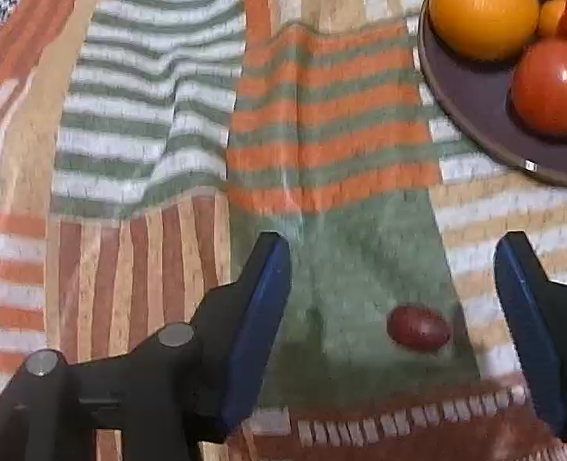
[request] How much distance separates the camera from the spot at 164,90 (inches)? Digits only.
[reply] 11.4
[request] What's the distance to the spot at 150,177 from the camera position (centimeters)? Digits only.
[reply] 25.4
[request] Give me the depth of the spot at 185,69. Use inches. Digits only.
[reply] 10.9
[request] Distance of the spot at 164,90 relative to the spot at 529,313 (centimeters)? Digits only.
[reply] 26.1
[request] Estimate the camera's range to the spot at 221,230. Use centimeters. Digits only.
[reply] 22.0
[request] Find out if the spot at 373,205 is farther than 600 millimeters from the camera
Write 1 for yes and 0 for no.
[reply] 0
